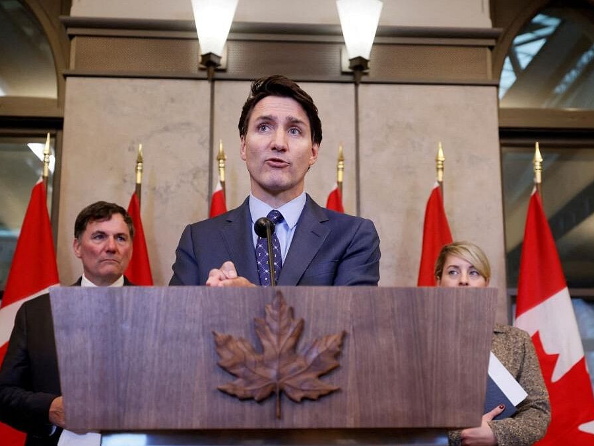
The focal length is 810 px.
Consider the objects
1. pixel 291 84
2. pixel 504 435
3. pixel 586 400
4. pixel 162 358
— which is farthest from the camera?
pixel 586 400

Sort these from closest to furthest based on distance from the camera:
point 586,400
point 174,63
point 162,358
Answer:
point 162,358 → point 586,400 → point 174,63

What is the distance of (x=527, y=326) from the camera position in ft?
13.2

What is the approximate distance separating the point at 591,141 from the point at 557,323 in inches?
56.0

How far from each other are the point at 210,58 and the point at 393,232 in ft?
4.36

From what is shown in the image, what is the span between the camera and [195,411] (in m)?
1.30

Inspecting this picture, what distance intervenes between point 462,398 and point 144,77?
11.4 ft

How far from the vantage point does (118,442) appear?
134cm

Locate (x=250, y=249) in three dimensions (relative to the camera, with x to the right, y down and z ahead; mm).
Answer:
(-108, 61, 1882)

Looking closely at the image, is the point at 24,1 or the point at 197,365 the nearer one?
the point at 197,365

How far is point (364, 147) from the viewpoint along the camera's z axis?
14.6 feet

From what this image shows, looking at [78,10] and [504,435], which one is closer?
[504,435]

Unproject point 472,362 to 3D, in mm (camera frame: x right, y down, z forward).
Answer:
(291, 231, 1356)

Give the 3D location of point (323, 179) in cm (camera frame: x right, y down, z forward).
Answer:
(14, -23, 436)

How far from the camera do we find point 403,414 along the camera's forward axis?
1.33m

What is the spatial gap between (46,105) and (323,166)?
5.34ft

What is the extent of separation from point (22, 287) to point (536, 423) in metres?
2.47

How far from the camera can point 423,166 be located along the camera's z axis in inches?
176

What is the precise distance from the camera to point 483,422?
2506 millimetres

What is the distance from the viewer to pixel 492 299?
4.47 ft

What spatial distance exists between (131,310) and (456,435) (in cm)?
155

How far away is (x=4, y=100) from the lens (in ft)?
15.2

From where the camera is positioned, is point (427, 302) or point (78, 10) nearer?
point (427, 302)
